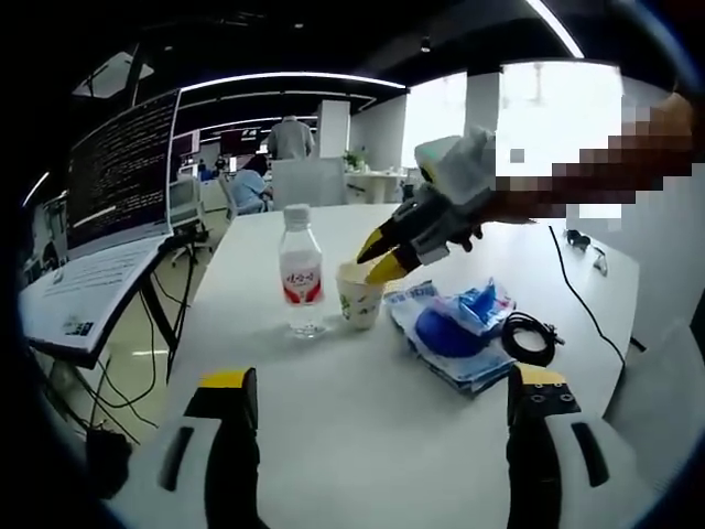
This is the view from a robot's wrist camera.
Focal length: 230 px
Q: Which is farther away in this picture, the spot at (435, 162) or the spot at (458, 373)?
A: the spot at (458, 373)
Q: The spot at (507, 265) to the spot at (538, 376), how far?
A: roughly 591 mm
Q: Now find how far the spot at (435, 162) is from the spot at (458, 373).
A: roughly 235 mm
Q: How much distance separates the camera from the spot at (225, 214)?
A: roughly 3925 mm
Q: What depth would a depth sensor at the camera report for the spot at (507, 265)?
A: roughly 583 mm
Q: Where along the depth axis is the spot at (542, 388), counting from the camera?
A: roughly 69 mm
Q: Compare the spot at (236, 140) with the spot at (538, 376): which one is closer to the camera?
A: the spot at (538, 376)
